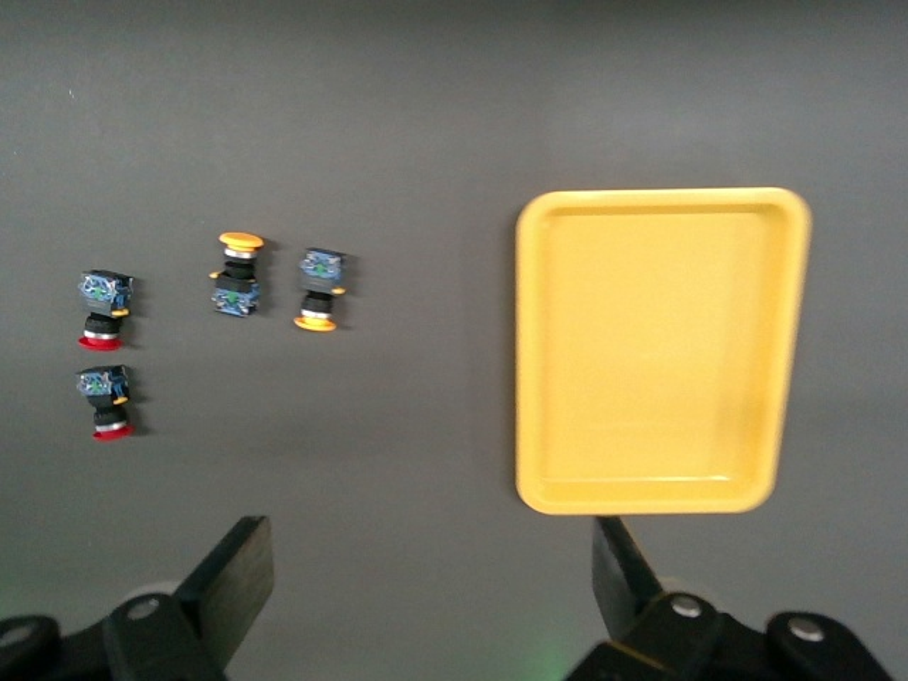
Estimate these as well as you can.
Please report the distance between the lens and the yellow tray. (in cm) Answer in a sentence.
The camera is separated from the yellow tray by 54.8 cm.
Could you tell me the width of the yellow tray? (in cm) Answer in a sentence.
The breadth of the yellow tray is about 27.0 cm.
